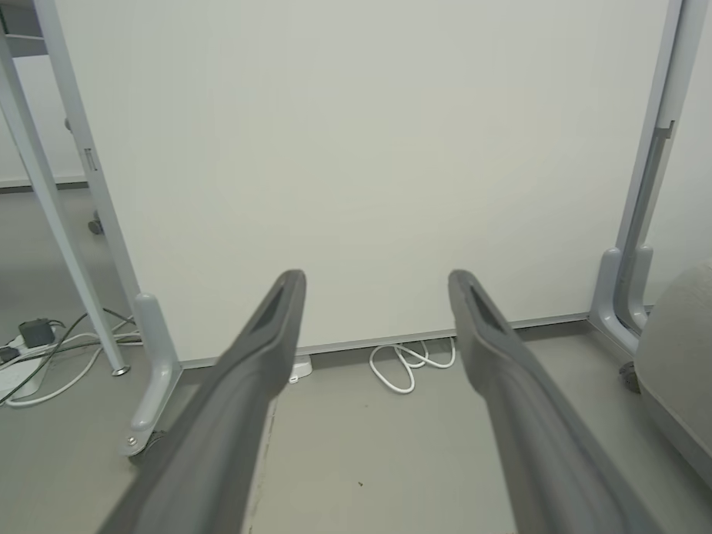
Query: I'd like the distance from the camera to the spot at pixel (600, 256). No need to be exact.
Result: ~77 centimeters.
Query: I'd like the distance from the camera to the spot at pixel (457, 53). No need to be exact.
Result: ~58 centimeters.
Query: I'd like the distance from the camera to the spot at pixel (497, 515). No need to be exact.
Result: ~55 centimeters.
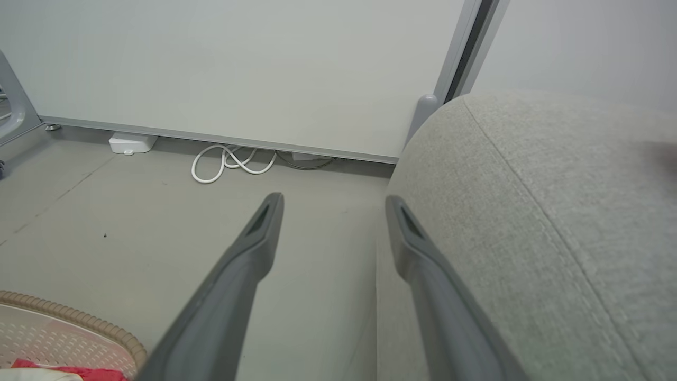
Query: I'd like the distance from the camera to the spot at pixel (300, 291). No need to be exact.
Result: ~43 centimeters.
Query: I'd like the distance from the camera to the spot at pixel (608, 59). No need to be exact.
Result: ~46 centimeters.
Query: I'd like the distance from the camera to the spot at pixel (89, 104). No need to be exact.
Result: ~58 centimeters.
